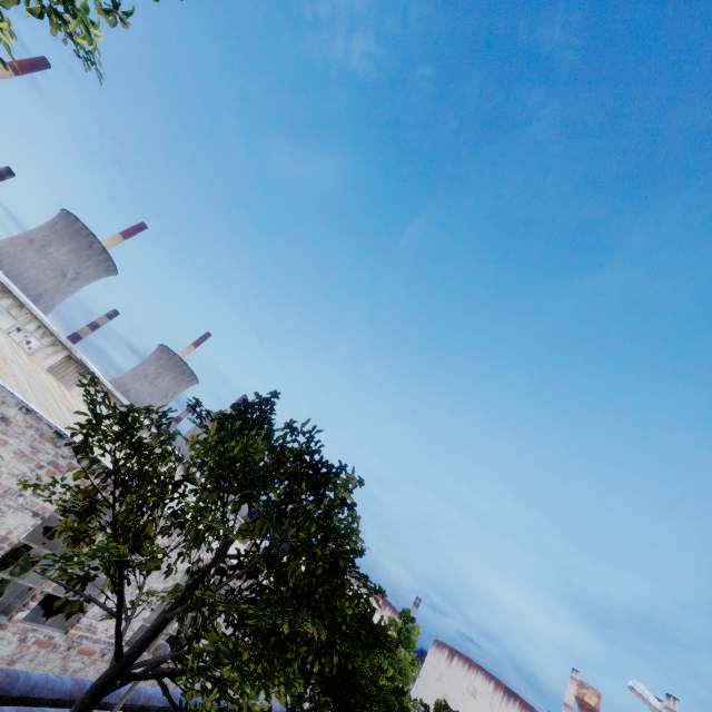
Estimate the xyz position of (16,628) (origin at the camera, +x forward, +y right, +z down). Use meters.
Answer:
(9.20, -8.78, 7.03)

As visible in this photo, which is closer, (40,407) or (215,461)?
(215,461)

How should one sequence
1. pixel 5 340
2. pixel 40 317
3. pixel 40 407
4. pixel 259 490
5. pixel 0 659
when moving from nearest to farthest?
pixel 259 490, pixel 40 407, pixel 0 659, pixel 5 340, pixel 40 317

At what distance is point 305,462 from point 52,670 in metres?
11.8

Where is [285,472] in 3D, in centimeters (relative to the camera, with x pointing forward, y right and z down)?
(627, -124, 205)

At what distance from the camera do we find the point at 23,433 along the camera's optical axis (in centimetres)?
810

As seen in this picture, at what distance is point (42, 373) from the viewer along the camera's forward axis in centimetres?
1212

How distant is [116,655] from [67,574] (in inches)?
62.8

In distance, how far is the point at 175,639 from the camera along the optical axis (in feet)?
67.2

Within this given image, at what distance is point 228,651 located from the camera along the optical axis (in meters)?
5.26

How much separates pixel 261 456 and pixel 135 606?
12.7 feet

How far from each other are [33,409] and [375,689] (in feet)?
49.9

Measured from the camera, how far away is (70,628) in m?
10.5

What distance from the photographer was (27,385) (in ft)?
29.7

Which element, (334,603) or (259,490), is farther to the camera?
(334,603)

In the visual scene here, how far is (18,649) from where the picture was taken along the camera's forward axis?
30.8 feet

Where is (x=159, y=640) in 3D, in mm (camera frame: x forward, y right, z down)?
(13594, -7498, 10854)

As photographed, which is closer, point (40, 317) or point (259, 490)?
point (259, 490)

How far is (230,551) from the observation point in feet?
57.6

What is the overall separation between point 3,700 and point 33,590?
2755 mm

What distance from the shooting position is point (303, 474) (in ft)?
18.9

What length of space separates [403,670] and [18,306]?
1475 inches

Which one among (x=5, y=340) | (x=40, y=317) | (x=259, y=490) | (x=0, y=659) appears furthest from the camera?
(x=40, y=317)
